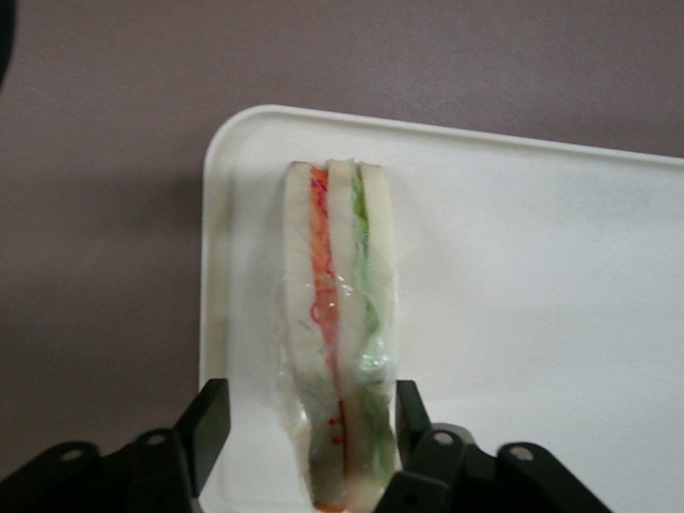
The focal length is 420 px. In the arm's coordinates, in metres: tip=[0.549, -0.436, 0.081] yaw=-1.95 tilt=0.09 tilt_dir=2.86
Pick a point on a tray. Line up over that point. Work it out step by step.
Tray: at (534, 278)
Going straight down, the gripper lands at: (314, 394)
Offset right in the image ≈ 0.123 m
Offset up in the image ≈ 0.021 m
Image right, in the arm's axes = (cos(yaw), sin(yaw)) = (cos(-1.95), sin(-1.95)) = (-0.370, -0.929)
Image up, in the arm's axes = (-sin(yaw), cos(yaw)) = (0.929, -0.370)
Move = offset right * image right + offset up * image up = 0.123 * (-0.370, -0.929) + 0.021 * (0.929, -0.370) = (-0.026, -0.122) m
Goal = tip + move = (0.549, -0.436) + (-0.026, -0.122) = (0.523, -0.558) m
Length of the move = sqrt((-0.026)^2 + (-0.122)^2) = 0.125 m
Lined up to begin with (within 0.02 m)? 0.125 >= 0.02, so no
